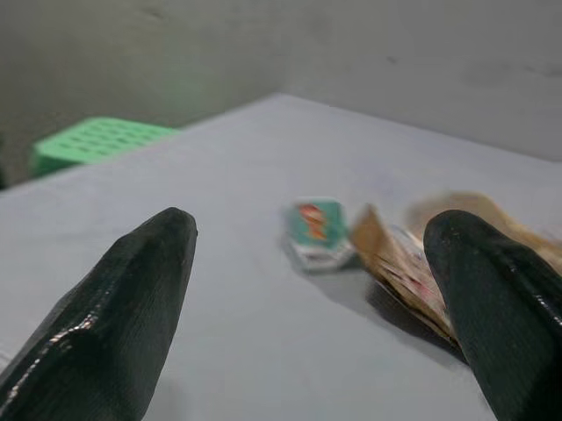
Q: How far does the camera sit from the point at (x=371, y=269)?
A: Its depth is about 230 millimeters.
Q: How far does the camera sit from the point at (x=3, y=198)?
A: Its depth is about 285 millimeters.
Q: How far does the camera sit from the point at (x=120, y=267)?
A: Its depth is about 67 millimeters.
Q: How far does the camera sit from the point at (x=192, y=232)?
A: Its depth is about 99 millimeters.
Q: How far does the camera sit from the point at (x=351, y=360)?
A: Its depth is about 205 millimeters.
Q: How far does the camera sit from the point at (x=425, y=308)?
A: Its depth is about 221 millimeters.
